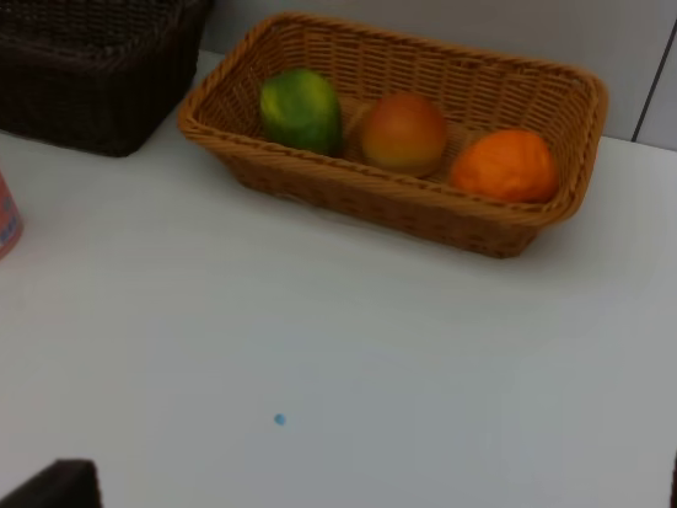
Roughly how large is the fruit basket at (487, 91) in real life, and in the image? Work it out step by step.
Real size ≈ 28.1 cm
Edges: (203, 82), (590, 175)
Size in the image = √((590 − 203)² + (175 − 82)²) = 398 px
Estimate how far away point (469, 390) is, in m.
0.46
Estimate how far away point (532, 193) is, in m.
0.51
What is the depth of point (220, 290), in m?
0.50
